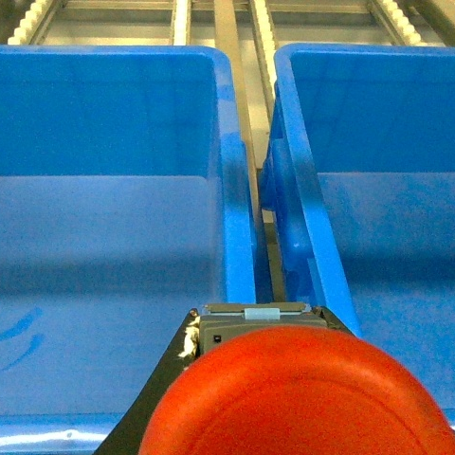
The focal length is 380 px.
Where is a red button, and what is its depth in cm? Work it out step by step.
Position in the image: (300, 399)
Endpoints: (167, 390), (427, 390)
Apparent size = 427 − 167 = 260 px
True size ≈ 4.6 cm
Distance from the camera = focal length × true size ÷ apparent size = 380 × 4.6 ÷ 260 = 6.7 cm
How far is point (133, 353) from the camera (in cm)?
34.6
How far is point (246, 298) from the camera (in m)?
0.202
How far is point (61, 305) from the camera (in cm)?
36.9
